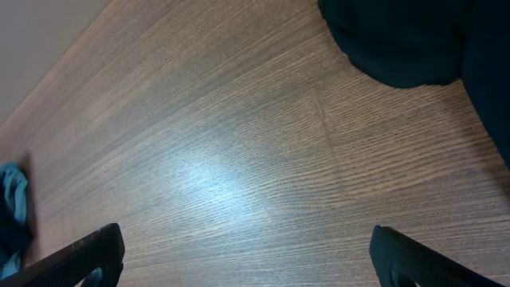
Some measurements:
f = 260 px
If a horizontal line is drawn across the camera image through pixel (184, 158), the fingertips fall below it.
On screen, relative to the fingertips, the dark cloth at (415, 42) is higher.
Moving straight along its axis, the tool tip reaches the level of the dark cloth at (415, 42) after 0.11 m.
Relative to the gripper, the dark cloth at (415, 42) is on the right.
